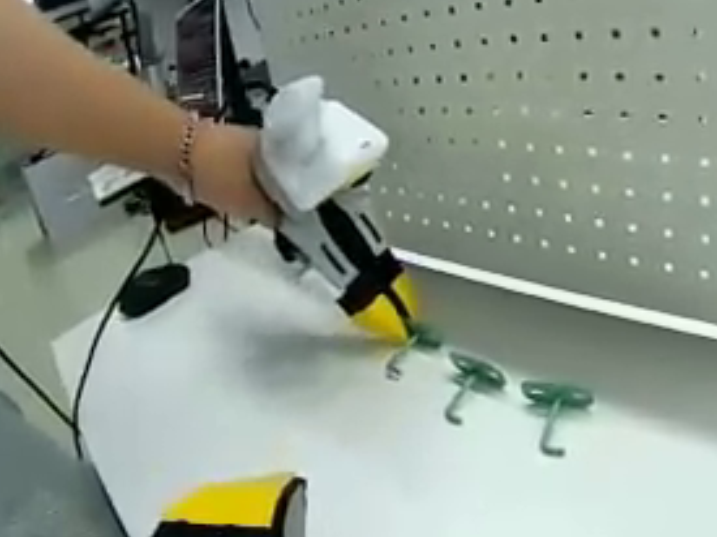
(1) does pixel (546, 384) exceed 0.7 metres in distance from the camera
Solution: Nope
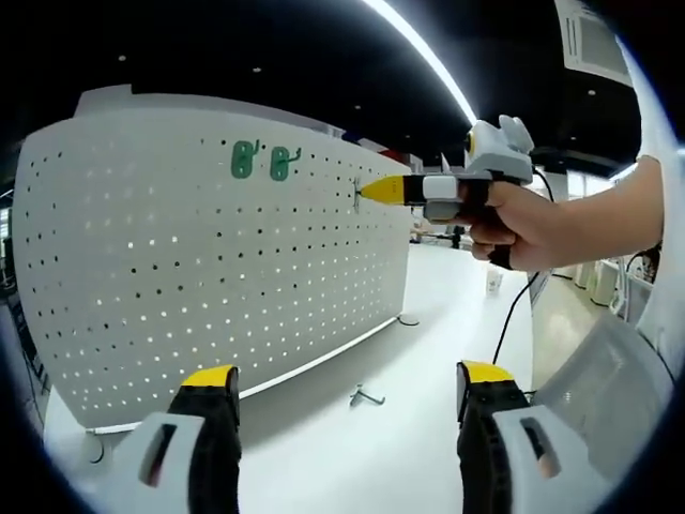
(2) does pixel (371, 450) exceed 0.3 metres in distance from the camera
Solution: Nope
